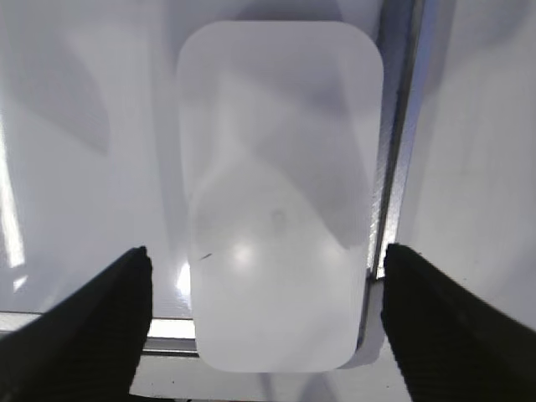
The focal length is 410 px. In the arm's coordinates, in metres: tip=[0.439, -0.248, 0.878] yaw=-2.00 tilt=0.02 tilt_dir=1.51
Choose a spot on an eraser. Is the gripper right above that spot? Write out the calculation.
Eraser: at (280, 193)
Spot straight below the gripper: (266, 243)
Gap right in the picture ≈ 0.005 m
Gap up in the picture ≈ 0.018 m
Picture right, in the arm's axes = (cos(yaw), sin(yaw)) = (cos(-2.00), sin(-2.00)) = (-0.416, -0.909)
Picture up, in the arm's axes = (-sin(yaw), cos(yaw)) = (0.909, -0.416)
Move = gap right × picture right + gap up × picture up = 0.005 × (-0.416, -0.909) + 0.018 × (0.909, -0.416) = (0.014, -0.012) m
Goal = tip + move = (0.439, -0.248) + (0.014, -0.012) = (0.453, -0.260) m
Distance to move = √(0.014² + (-0.012)²) = 0.018 m
Lined up (within 0.02 m)? 0.018 < 0.02, so yes
